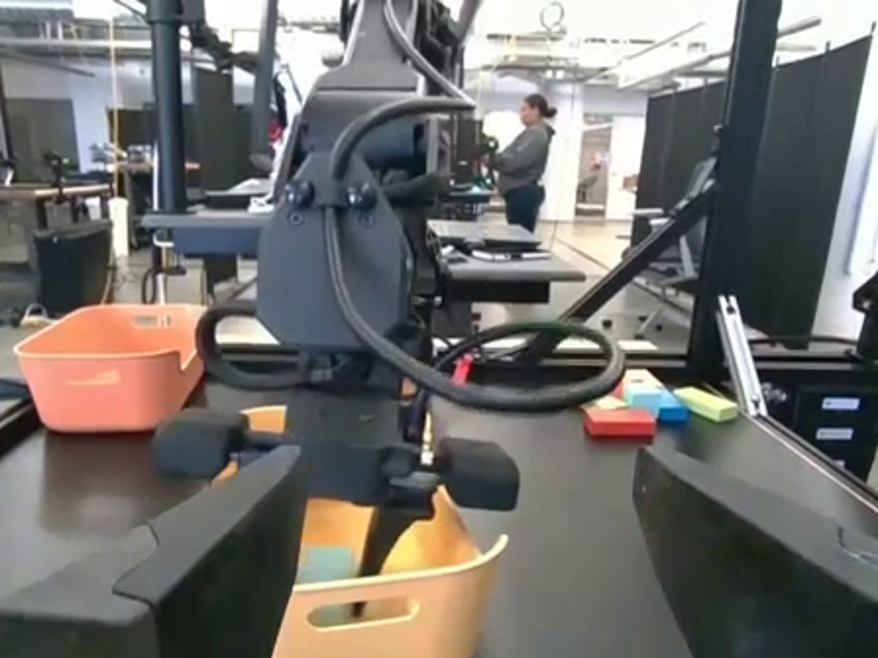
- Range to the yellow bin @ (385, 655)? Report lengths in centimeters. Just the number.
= 27.9
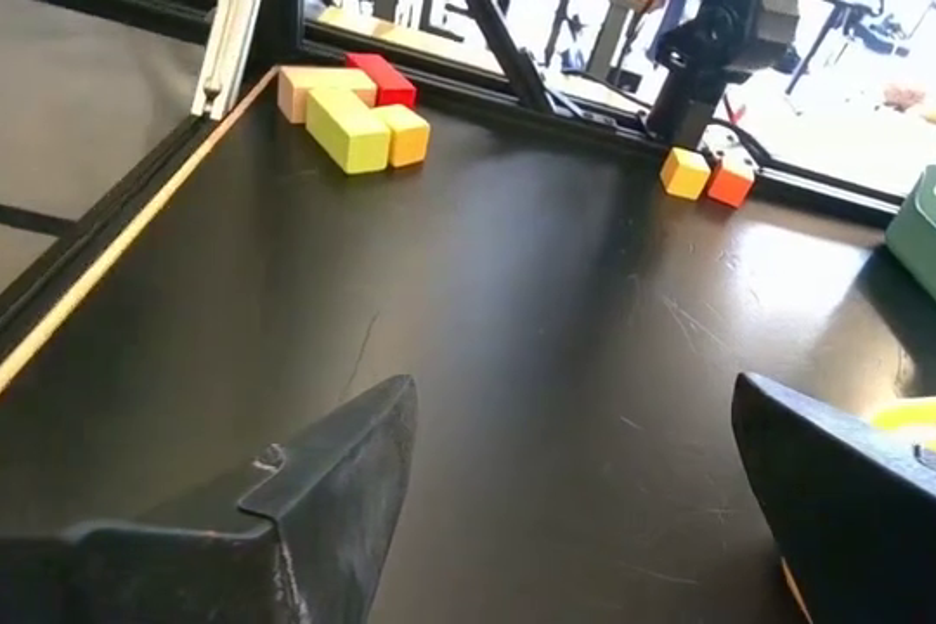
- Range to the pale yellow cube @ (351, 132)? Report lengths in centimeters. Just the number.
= 36.2
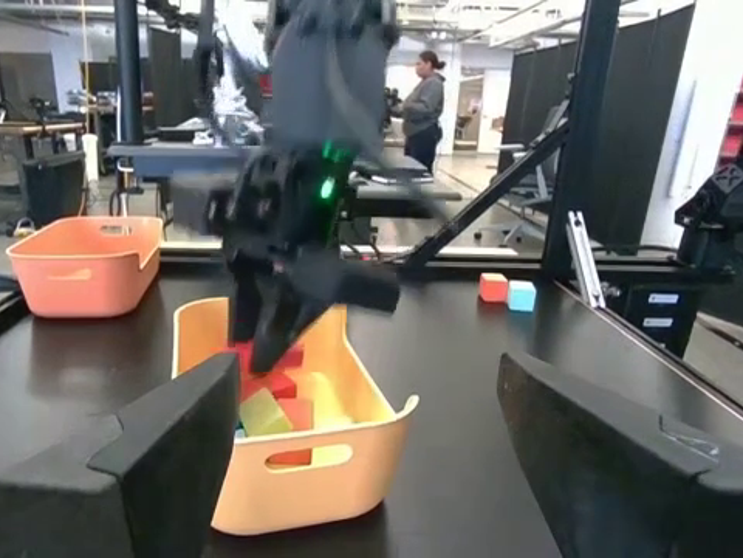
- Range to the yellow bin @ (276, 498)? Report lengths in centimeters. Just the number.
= 27.4
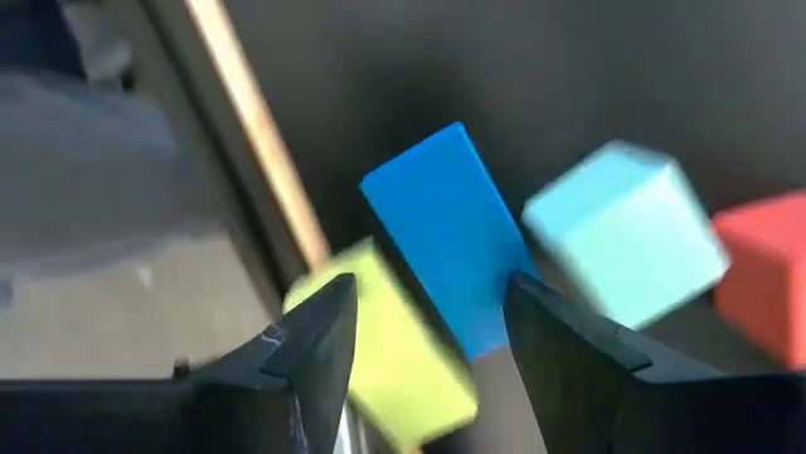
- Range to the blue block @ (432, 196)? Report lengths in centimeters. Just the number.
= 10.0
